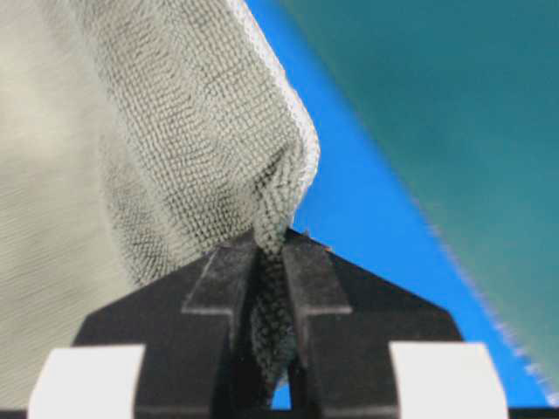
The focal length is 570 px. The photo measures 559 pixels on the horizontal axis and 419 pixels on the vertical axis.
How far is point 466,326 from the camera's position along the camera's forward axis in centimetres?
29.9

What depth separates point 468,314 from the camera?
30.0 cm
